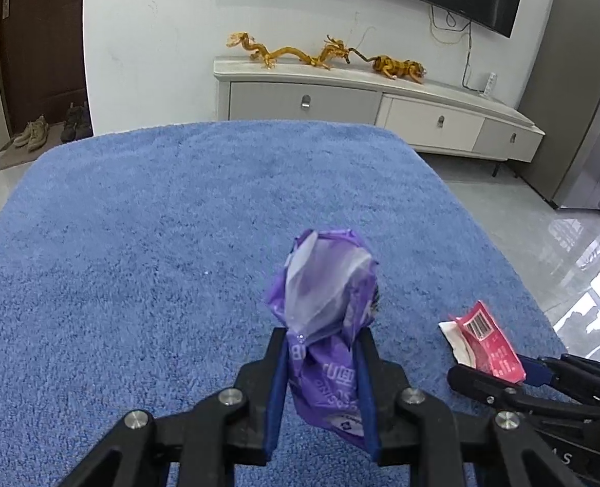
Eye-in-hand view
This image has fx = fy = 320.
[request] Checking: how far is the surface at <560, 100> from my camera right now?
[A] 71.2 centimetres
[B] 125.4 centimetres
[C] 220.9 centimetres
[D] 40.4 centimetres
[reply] B
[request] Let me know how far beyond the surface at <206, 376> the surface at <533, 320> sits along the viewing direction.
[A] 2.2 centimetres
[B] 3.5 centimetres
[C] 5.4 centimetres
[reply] C
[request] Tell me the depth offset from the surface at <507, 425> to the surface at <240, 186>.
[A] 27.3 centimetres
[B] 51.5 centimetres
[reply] A
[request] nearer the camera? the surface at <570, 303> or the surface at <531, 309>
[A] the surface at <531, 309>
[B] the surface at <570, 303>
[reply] A
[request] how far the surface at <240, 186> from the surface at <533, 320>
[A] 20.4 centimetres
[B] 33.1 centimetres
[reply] B
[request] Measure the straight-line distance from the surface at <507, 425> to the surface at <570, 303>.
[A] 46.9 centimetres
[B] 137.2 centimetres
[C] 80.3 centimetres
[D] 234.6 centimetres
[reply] B
